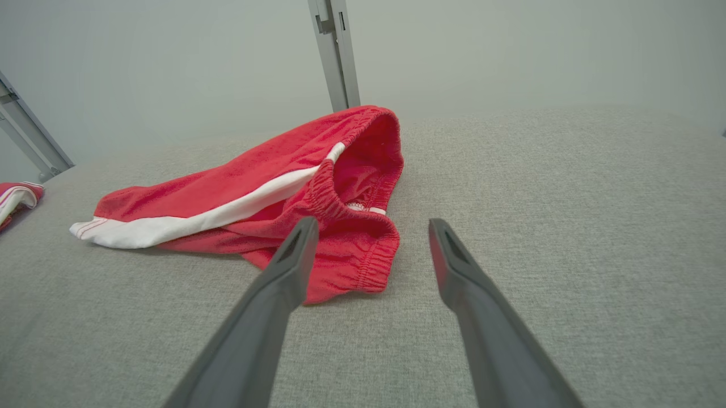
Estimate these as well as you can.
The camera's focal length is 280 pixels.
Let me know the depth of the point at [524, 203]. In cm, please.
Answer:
23.0 cm
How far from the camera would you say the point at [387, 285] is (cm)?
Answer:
18.9 cm
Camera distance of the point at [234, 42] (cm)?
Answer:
65.3 cm
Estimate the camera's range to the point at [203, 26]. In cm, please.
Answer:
63.8 cm
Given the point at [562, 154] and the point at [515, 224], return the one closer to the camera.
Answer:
The point at [515, 224]
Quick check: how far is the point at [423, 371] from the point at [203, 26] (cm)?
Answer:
80.9 cm
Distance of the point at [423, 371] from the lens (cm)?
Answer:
14.9 cm
